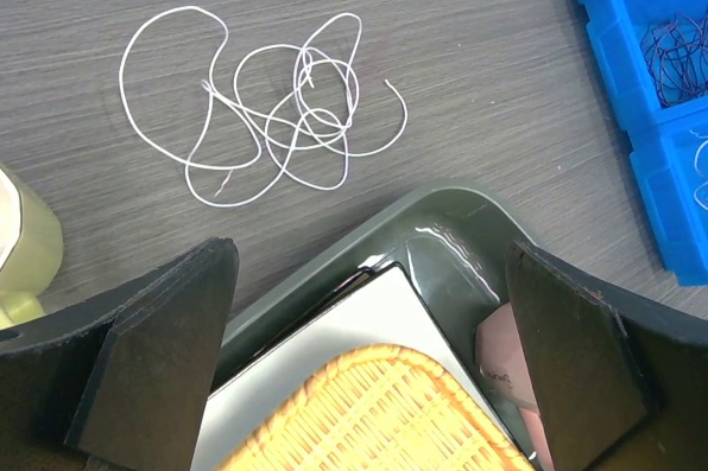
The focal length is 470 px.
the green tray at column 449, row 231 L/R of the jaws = right
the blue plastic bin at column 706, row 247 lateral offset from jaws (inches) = right 11.7
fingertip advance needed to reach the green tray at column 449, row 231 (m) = 0.136
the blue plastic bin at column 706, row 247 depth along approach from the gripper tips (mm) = 145
